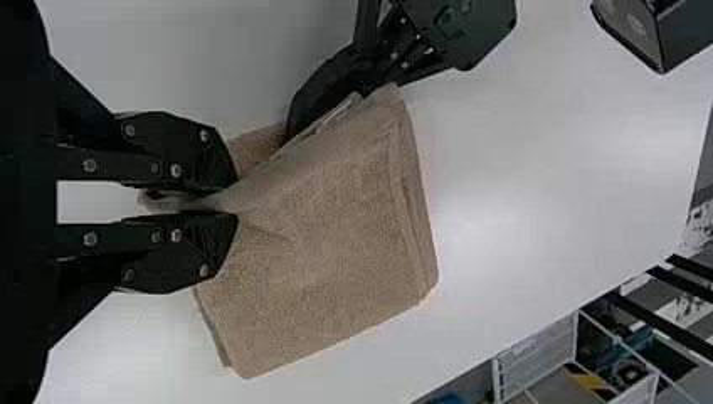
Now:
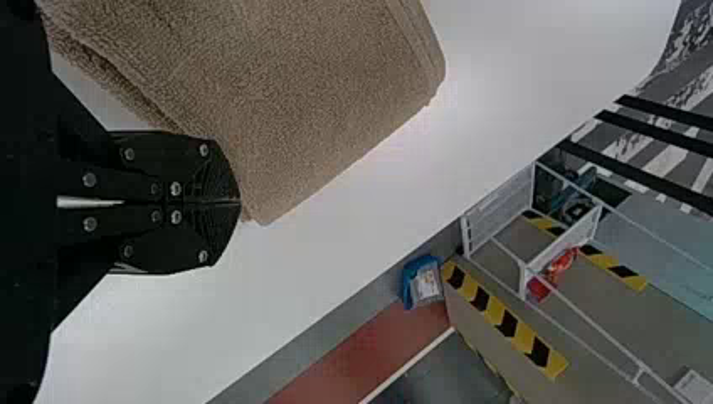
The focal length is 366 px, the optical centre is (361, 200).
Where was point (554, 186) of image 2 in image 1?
[602, 339]
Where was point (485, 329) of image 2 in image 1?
out of view
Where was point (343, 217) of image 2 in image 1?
[339, 362]
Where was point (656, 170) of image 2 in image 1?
out of view
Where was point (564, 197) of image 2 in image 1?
[613, 355]
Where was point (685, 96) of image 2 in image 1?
out of view
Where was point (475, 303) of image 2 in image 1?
out of view
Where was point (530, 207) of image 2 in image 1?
[573, 360]
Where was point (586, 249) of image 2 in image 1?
out of view
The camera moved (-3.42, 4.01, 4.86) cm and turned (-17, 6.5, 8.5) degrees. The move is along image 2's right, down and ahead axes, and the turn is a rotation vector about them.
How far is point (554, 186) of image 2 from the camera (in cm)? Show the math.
Match in image 1: (602, 339)
Lens distortion: small
Corrected for the turn = (602, 339) rotated by (17, -6.5, -8.5) degrees = (545, 190)
Disparity in x = 545 − 554 = -9 px, too small to triangulate
Depth ≈ 239.2 cm
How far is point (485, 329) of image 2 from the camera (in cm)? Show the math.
Match in image 1: out of view, so can't triangulate
Depth ≈ 211.7 cm
